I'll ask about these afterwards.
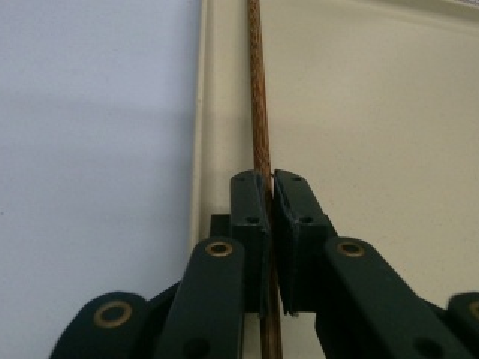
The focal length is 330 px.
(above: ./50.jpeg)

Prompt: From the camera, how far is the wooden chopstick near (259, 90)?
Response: Approximately 15.0cm.

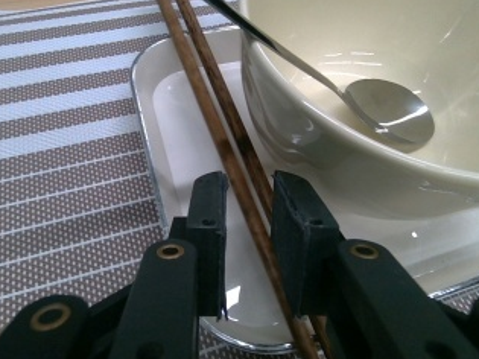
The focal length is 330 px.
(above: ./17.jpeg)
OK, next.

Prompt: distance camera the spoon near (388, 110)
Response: Somewhere near 15.9cm.

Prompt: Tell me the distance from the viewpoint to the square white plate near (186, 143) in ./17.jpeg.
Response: Roughly 15.5cm.

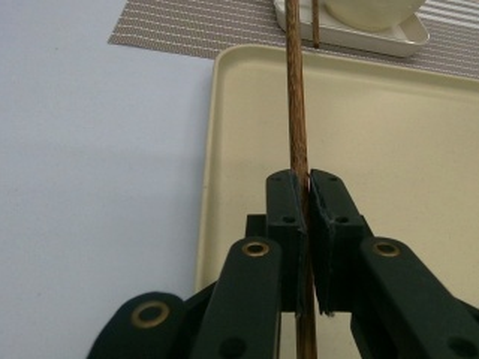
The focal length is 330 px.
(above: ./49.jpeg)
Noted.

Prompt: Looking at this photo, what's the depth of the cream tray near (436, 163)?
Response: The depth is 20.4cm.

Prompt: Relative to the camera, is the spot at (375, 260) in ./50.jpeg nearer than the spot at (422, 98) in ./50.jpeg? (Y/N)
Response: Y.

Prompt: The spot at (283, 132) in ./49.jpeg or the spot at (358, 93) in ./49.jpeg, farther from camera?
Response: The spot at (358, 93) in ./49.jpeg, I'd say.

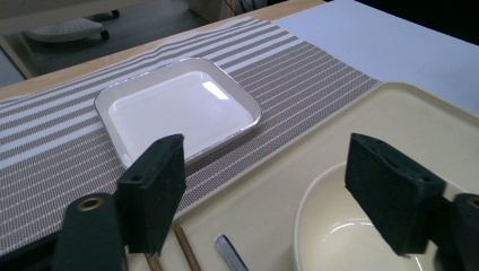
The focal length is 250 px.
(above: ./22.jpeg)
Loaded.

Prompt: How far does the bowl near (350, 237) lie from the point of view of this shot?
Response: About 19.3cm.

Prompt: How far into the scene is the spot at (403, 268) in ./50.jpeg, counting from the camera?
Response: About 12.4cm from the camera.

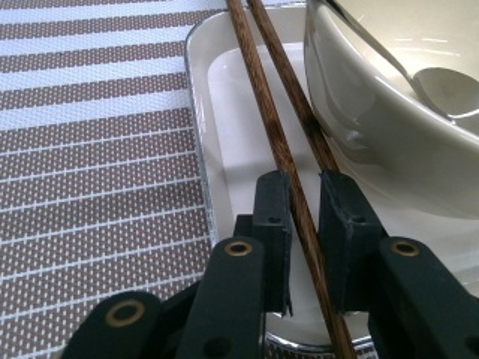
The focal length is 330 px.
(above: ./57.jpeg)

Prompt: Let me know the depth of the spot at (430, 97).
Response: I'd say 12.8cm.

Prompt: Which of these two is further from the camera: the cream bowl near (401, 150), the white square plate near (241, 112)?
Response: The white square plate is further away.

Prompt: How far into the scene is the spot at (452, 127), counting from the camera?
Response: Roughly 6.1cm from the viewpoint.

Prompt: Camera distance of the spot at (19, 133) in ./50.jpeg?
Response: The camera is 11.5cm from the spot at (19, 133) in ./50.jpeg.

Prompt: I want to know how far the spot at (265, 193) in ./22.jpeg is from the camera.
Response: 23.5cm, roughly.

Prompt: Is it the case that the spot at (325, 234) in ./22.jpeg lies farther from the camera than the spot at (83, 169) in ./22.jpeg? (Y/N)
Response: N.

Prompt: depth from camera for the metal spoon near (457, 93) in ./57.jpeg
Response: About 13.4cm from the camera.

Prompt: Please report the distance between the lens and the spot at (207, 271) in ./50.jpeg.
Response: Looks like 6.4cm.

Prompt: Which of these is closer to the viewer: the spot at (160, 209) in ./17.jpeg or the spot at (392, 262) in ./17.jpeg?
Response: Looks like the spot at (392, 262) in ./17.jpeg.

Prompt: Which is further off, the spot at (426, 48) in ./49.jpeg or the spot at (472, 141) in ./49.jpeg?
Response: Farther: the spot at (426, 48) in ./49.jpeg

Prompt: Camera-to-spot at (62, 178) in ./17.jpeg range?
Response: 13.9cm or so.

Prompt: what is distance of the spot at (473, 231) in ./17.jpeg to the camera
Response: I'd estimate 14.7cm.

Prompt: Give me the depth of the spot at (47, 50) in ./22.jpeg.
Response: Around 147.2cm.

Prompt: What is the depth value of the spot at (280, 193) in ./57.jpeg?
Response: About 8.9cm.

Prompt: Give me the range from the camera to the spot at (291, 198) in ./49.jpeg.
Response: Its depth is about 8.8cm.

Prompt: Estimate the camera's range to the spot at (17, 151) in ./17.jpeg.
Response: Somewhere near 14.3cm.

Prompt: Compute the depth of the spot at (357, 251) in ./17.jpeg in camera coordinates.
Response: It's roughly 7.3cm from the lens.

